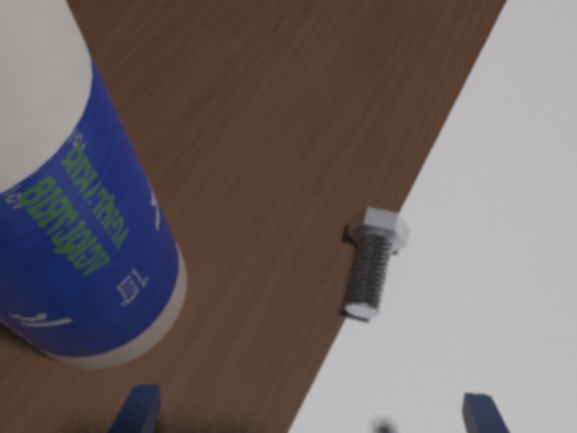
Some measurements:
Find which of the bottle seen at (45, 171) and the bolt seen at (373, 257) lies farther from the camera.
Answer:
That would be the bolt.
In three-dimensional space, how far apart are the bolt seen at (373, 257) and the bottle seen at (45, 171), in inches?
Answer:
Around 4.7 in, point to point.
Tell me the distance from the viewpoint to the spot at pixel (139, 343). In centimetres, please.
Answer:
About 20.2 cm from the camera.
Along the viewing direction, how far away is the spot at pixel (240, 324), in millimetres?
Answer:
The spot at pixel (240, 324) sits about 213 mm away.
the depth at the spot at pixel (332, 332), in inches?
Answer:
Around 8.3 in.
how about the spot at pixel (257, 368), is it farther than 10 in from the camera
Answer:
No
